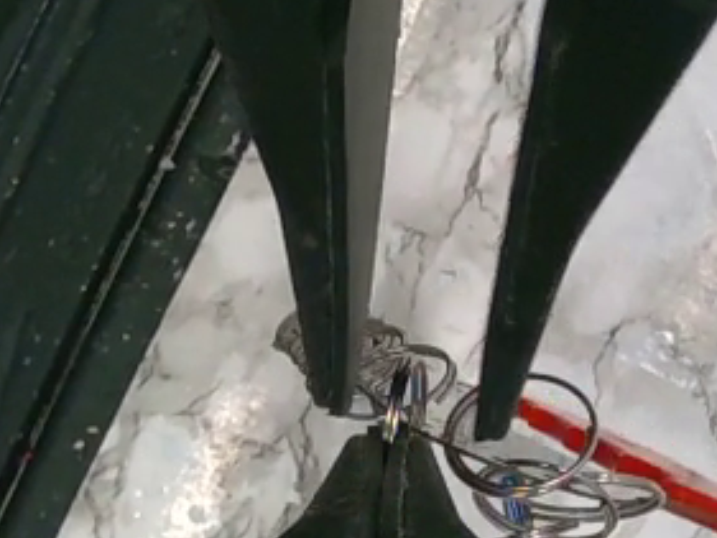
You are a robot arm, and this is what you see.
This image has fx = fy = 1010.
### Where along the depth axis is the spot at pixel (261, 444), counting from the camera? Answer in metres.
about 0.359 metres

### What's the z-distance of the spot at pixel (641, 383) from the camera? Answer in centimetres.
about 33.9 centimetres

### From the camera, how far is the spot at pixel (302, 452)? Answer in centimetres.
about 35.6 centimetres

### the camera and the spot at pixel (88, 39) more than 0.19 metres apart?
yes

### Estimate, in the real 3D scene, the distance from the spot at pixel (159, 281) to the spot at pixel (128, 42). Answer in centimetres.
about 8.9 centimetres

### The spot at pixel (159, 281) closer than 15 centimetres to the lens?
no

